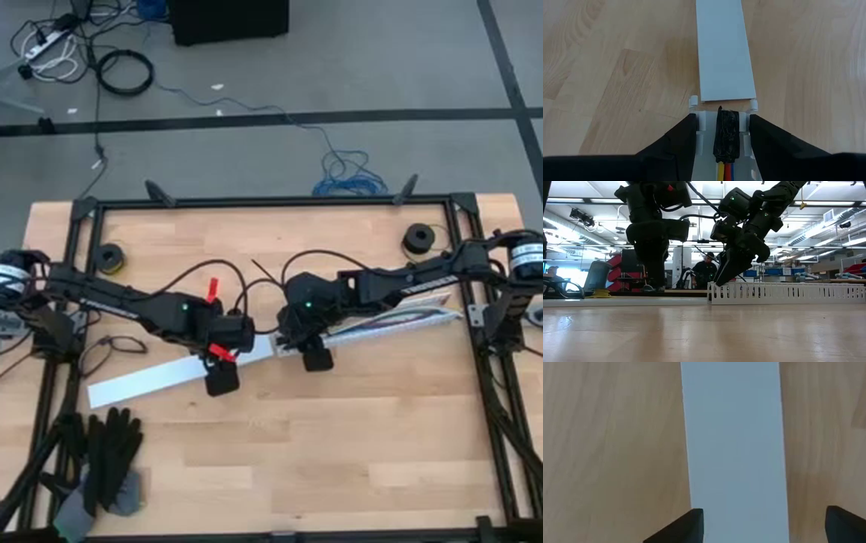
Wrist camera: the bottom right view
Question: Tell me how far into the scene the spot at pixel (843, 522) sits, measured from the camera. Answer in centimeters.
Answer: 8.2

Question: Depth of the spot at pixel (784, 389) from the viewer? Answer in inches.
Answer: 5.6

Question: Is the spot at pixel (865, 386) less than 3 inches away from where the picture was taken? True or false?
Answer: False

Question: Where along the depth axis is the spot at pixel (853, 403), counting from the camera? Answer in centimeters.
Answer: 13.9

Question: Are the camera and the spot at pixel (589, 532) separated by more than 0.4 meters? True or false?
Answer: False

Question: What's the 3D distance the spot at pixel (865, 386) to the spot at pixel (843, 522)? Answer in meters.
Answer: 0.092

